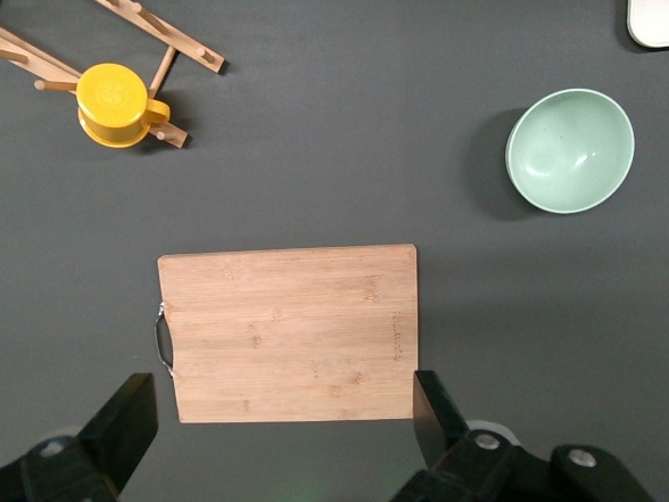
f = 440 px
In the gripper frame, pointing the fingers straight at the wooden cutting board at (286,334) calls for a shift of 27 mm left and 106 mm down.
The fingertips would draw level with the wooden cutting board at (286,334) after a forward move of 409 mm.
